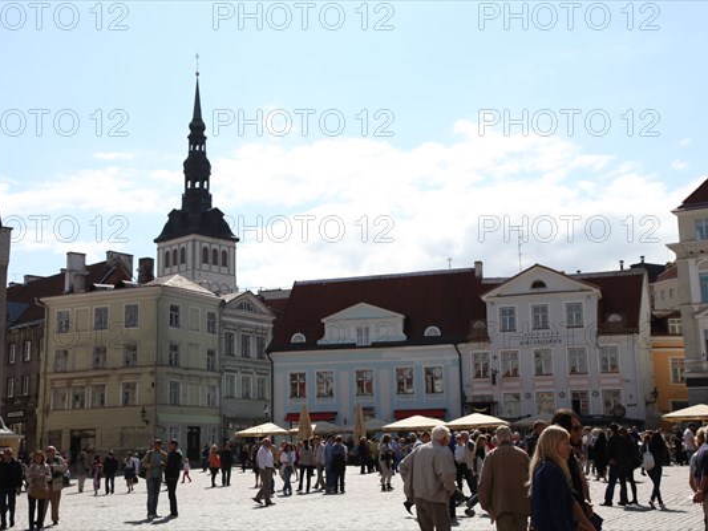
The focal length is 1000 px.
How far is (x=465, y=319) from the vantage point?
187 feet

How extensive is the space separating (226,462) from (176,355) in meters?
25.1

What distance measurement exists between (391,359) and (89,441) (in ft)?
59.4

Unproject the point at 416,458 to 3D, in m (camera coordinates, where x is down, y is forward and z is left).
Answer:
(2.40, 12.42, -0.78)

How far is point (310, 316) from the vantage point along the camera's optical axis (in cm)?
6091

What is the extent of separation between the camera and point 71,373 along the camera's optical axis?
59624mm

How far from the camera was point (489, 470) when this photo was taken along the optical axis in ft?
33.7

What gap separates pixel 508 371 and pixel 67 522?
3662 centimetres

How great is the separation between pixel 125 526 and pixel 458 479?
8.16 m

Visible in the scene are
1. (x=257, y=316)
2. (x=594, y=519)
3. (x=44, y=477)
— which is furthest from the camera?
(x=257, y=316)

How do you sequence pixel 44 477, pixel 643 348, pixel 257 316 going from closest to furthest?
pixel 44 477 < pixel 643 348 < pixel 257 316

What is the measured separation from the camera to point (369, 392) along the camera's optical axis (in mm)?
57014

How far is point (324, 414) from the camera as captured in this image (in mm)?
56860

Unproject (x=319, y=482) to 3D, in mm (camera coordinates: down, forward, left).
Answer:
(6745, 31005, 1073)

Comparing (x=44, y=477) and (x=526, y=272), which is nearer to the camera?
(x=44, y=477)

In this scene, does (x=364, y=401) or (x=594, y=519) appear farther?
(x=364, y=401)

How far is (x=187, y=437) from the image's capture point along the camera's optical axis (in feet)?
193

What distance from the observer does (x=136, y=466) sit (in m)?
34.9

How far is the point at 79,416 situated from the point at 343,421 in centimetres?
1576

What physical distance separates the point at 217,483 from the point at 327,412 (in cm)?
2108

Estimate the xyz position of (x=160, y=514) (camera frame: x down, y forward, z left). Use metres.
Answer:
(5.51, 22.03, 4.29)

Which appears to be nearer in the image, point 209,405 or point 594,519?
point 594,519

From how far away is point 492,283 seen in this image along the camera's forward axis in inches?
2333
